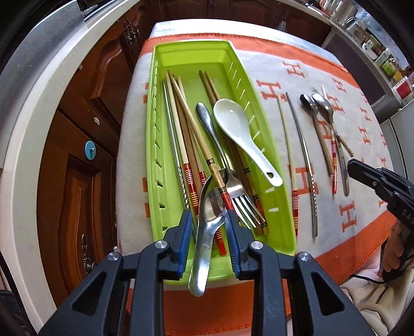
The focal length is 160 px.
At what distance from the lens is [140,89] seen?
0.648ft

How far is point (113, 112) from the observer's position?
1.089ft

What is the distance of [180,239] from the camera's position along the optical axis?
8.5 centimetres

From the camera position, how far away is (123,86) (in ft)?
1.212

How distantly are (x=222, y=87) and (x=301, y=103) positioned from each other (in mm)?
138

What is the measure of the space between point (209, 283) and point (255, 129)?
0.173 meters

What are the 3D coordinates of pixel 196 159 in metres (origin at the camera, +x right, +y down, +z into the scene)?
(-0.011, -0.018, 0.171)

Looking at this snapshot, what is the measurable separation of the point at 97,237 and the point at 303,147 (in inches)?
15.21

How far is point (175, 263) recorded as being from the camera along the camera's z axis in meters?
0.070

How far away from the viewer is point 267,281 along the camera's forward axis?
0.169 feet

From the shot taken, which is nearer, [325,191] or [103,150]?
[325,191]

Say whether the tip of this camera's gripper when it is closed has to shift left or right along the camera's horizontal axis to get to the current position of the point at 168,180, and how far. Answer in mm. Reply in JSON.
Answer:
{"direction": "left", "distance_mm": 40}

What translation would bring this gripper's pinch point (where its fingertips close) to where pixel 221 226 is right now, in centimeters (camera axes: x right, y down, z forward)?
(1.5, 1.7, 2.5)

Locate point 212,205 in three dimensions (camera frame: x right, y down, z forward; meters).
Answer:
(0.006, 0.028, 0.148)

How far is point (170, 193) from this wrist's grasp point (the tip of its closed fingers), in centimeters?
5.2

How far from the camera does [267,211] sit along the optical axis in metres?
0.153

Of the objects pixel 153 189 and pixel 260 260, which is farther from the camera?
pixel 153 189

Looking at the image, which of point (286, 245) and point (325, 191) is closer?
point (286, 245)

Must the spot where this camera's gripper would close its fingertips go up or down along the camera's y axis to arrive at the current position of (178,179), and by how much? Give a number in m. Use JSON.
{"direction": "up", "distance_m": 0.030}

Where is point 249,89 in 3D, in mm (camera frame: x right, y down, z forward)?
(49, -99, 158)

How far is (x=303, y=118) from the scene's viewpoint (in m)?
0.206

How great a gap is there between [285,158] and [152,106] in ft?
0.556

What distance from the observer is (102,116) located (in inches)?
11.04

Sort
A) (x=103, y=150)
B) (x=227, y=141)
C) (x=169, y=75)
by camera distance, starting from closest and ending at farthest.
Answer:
(x=227, y=141)
(x=169, y=75)
(x=103, y=150)

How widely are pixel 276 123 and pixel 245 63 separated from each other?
135 mm

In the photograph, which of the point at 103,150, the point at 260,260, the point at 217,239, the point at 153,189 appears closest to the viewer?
the point at 260,260

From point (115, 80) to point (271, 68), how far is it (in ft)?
1.244
